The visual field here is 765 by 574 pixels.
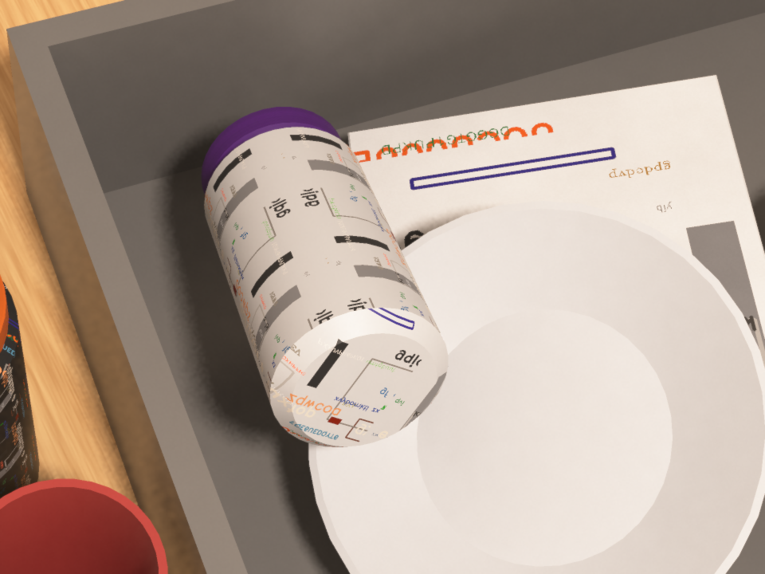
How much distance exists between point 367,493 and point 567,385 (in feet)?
0.282

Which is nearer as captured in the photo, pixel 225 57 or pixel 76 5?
pixel 225 57

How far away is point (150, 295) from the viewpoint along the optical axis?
2.441 feet

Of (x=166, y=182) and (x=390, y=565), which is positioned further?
(x=166, y=182)

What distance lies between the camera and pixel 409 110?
2.646ft

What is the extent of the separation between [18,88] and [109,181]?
8.9 cm

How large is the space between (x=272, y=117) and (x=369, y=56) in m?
0.112

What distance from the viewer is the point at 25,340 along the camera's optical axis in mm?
730

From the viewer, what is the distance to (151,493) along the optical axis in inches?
25.43

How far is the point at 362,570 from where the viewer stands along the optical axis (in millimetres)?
633

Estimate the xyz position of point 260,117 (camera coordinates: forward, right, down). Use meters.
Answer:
(0.654, -0.046, -0.064)

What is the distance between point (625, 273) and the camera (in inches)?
25.24

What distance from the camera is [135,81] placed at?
70.1 cm

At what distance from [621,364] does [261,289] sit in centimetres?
14.4

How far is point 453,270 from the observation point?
658 mm

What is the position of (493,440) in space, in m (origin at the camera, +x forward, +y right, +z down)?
(0.651, 0.042, 0.058)

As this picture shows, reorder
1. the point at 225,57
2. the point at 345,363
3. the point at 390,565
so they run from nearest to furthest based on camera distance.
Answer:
the point at 345,363, the point at 390,565, the point at 225,57
